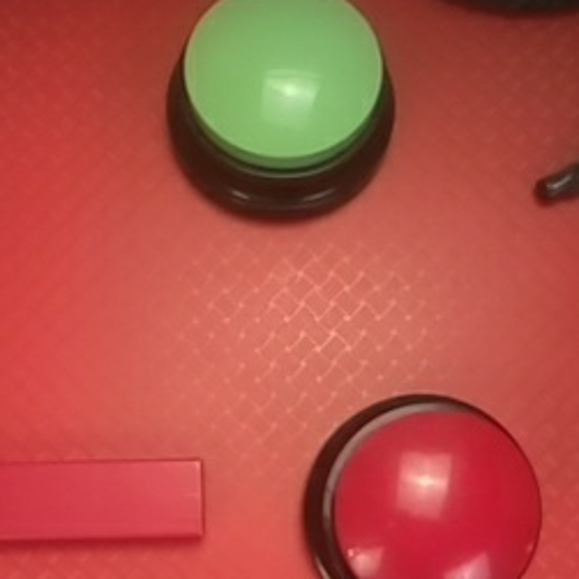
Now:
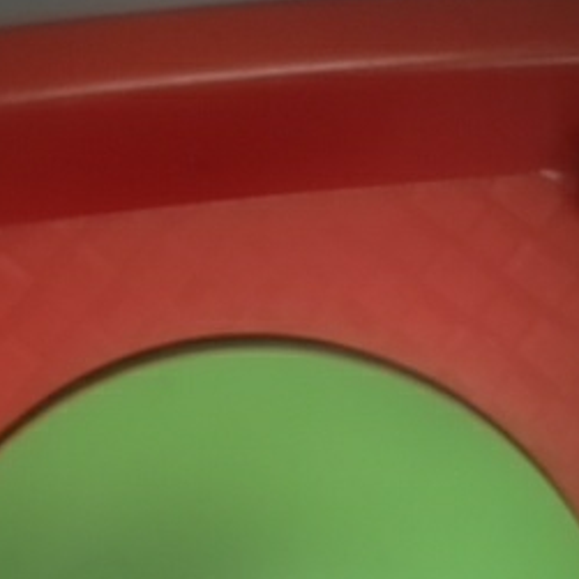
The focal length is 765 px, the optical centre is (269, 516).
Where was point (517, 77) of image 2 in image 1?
out of view
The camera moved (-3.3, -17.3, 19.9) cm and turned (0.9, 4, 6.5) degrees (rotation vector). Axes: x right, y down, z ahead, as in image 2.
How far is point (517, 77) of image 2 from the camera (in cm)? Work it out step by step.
In image 1: out of view, so can't triangulate
Depth ≈ 9.3 cm
